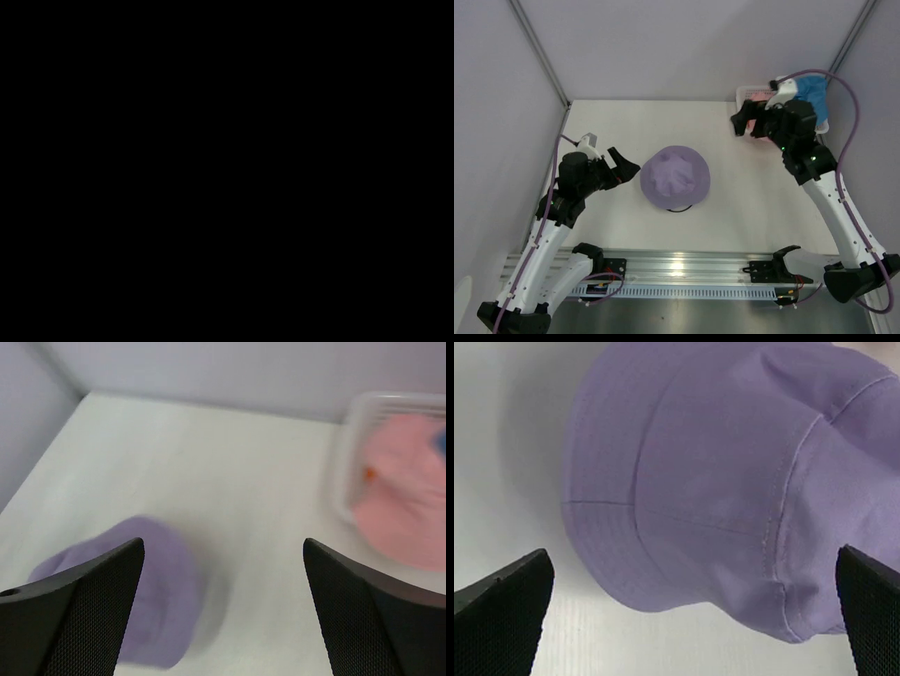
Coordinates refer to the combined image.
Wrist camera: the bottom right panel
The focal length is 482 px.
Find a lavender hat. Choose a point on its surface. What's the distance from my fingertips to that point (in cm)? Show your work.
Where the fingertips would meet: at (692, 557), depth ≈ 14.9 cm
Lavender hat: at (755, 460), depth ≈ 20.5 cm
Forward = object depth - fingertip depth = 20.5 - 14.9 = 5.6 cm
Right of the fingertips ≈ 2.7 cm
Down from the fingertips ≈ -3.5 cm
Total distance = √(forward² + right² + down²) = √(5.6² + 2.7² + (-3.5)²) = 7.1 cm
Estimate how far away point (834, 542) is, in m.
0.201
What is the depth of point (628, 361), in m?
0.260
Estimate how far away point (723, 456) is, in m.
0.213
